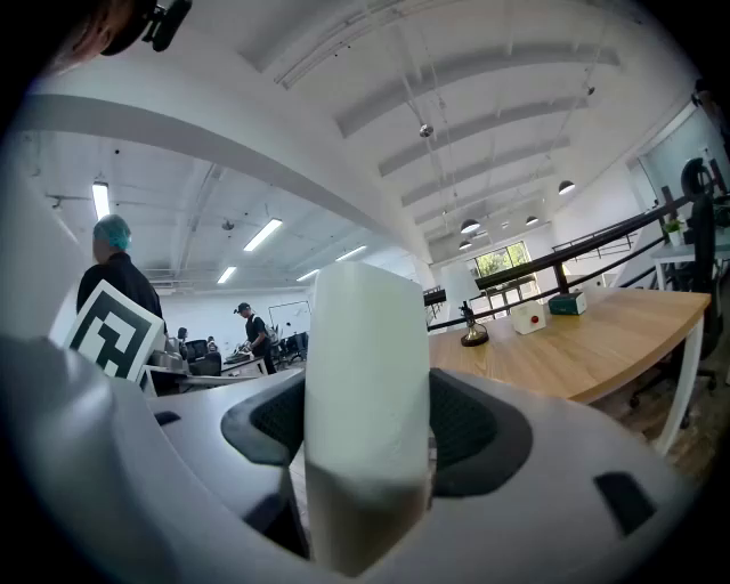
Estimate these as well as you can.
Input: does the camera sit more than 0.04 m from the point at (317, 378)
Output: yes
Input: the point at (323, 235) further than 11 m from cam
Output: no
Input: depth of the point at (396, 176)
A rough figure will do. Reply in plain English.
Output: The distance from the camera to the point at (396, 176) is 3.5 m.
Input: Give the depth of the point at (270, 257) relative to the camera. A rough figure will do. Reply in plain English.
Output: The camera depth at the point at (270, 257) is 5.3 m.
Input: What depth does the camera see the point at (244, 260) at? A rough figure will do. Reply in plain English.
Output: The distance between the lens and the point at (244, 260) is 4.9 m.
Input: How far does the camera sit from the point at (387, 226)? A rough figure will do. Reply in plain English.
Output: In this image, the depth of the point at (387, 226) is roughly 2.8 m.
